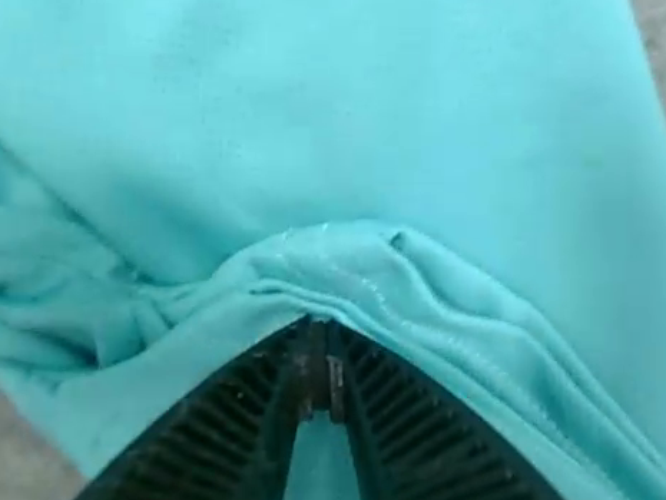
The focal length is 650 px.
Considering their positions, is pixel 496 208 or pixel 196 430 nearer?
pixel 196 430

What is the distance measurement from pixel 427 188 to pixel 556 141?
25 mm

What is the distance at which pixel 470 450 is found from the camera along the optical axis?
0.10 meters

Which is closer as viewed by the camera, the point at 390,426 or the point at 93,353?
the point at 390,426

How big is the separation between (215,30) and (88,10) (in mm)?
21

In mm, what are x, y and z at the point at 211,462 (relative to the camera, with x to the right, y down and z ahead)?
(-17, 30, 94)

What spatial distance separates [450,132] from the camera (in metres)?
0.12

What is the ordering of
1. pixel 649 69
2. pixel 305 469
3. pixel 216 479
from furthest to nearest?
pixel 305 469 > pixel 649 69 > pixel 216 479

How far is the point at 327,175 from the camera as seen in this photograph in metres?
0.12

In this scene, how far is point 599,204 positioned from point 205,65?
7.5 centimetres

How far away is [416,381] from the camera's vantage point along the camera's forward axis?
4.31 inches

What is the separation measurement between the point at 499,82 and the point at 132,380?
0.288ft

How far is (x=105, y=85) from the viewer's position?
115mm

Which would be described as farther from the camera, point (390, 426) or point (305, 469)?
point (305, 469)

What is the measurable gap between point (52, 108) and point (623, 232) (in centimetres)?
10.5

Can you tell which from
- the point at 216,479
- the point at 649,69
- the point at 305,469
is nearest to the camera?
the point at 216,479

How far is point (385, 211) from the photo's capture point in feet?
0.40

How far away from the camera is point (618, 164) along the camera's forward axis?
0.12 metres

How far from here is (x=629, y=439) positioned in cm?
13.2

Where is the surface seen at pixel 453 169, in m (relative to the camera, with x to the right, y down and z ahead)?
(0.022, -0.015, 0.120)

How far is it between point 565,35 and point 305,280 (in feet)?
0.21

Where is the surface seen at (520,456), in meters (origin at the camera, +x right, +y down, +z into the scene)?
(0.027, 0.030, 0.093)

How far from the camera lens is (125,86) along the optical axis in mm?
115
